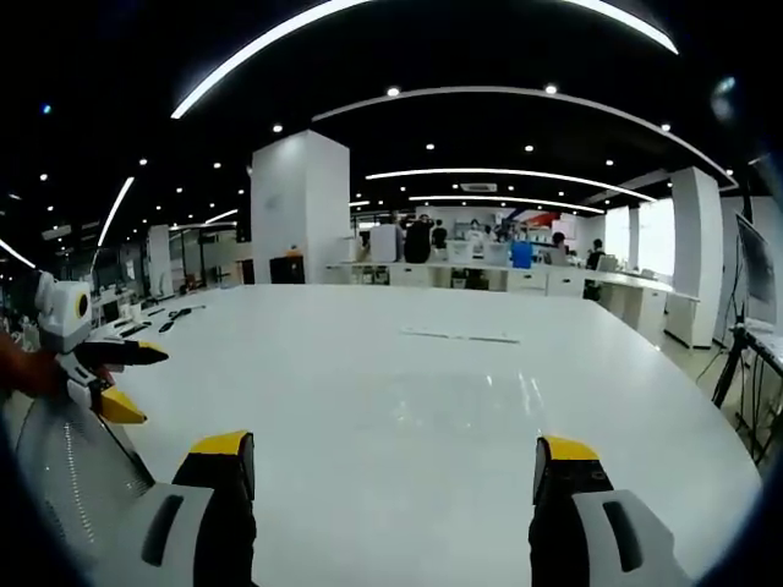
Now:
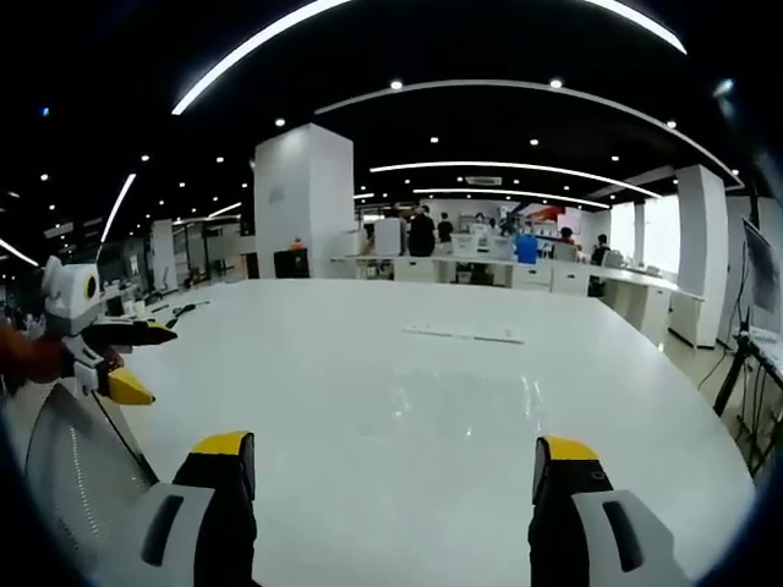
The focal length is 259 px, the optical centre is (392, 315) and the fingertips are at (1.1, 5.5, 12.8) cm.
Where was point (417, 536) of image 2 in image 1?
[417, 535]
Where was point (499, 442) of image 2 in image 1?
[498, 439]
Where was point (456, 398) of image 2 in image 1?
[455, 397]
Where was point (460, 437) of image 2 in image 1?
[459, 435]
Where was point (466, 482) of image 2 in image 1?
[466, 480]
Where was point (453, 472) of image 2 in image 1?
[452, 470]
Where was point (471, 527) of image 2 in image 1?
[472, 525]
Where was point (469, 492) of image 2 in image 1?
[469, 489]
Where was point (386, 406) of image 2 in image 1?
[385, 407]
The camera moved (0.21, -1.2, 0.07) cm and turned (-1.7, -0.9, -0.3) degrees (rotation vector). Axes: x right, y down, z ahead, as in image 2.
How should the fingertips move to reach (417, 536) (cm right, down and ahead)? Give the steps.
In image 1: (417, 535)
Lens distortion: too large to triangulate
Estimated depth ≈ 16.2 cm
Right of the camera ≈ 2.2 cm
Down from the camera ≈ 19.2 cm
Offset = (right, down, depth) − fingertips = (2.2, 19.2, 16.2) − (1.1, 5.5, 12.8) = (1.1, 13.7, 3.4) cm
Between the fingers? no
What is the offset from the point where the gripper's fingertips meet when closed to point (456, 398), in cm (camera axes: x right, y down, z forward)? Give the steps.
In image 1: (455, 397)
Lens distortion: small
With the camera's turn undone = (455, 397) rotated by (1.7, 0.9, 0.3) degrees = (458, 389)
Disparity in y = 389 − 398 = -9 px, too small to triangulate
Estimated depth ≈ 37.2 cm
Right of the camera ≈ 9.8 cm
Down from the camera ≈ 12.7 cm
Offset = (right, down, depth) − fingertips = (9.8, 12.7, 37.2) − (1.1, 5.5, 12.8) = (8.7, 7.2, 24.4) cm
Between the fingers? no
